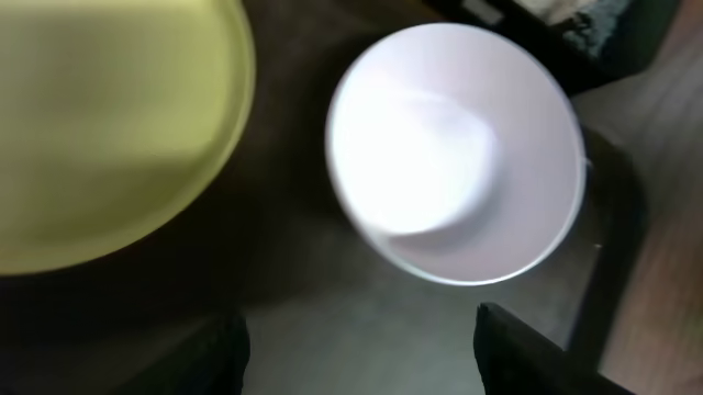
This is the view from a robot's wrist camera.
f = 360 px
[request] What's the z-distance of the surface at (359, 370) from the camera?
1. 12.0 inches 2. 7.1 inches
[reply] 2.
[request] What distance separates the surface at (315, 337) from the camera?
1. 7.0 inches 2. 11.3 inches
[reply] 1.
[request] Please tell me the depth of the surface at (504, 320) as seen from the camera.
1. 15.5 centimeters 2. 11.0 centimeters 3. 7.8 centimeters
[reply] 3.
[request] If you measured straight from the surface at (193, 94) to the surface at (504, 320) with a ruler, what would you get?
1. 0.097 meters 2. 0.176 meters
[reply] 2.
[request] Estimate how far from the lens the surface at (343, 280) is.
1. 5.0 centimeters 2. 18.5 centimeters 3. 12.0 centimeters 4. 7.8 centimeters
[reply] 2.
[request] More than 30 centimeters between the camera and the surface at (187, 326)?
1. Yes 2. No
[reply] 2.
